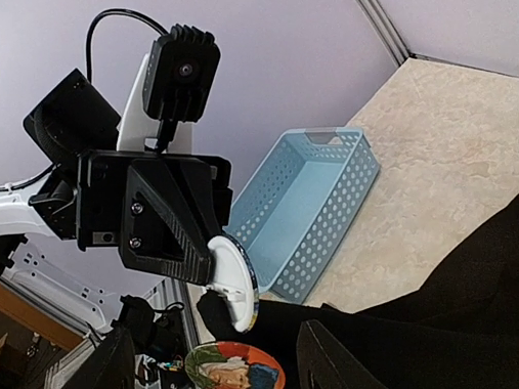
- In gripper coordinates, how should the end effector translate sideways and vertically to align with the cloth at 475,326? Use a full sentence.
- It's 26.9 centimetres right and 17.0 centimetres down in the gripper's frame.
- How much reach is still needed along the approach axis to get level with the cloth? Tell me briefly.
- Approx. 9.6 centimetres.
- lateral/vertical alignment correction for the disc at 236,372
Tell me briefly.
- 1.0 centimetres right and 4.3 centimetres down.
